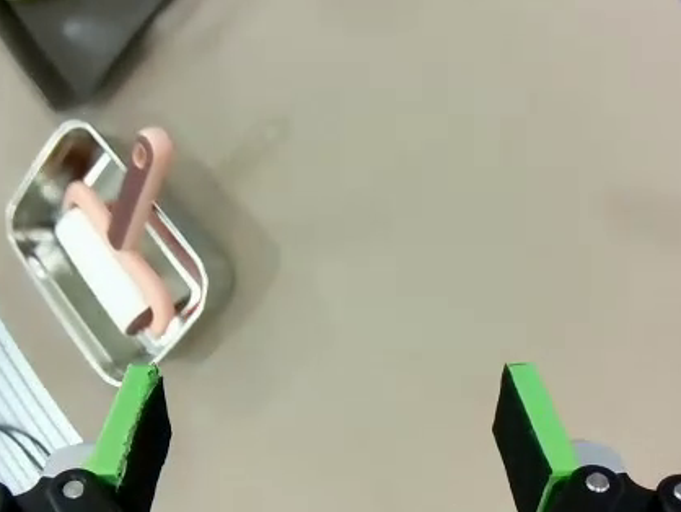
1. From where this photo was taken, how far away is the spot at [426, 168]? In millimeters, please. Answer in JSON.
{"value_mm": 392}
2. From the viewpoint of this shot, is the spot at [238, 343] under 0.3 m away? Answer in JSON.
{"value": false}
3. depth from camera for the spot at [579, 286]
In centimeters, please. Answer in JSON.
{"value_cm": 36.5}
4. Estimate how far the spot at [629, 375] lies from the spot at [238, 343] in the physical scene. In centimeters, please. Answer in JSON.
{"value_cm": 28.2}
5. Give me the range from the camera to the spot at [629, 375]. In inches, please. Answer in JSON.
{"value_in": 14.0}
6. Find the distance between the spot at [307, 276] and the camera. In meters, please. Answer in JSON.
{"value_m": 0.421}
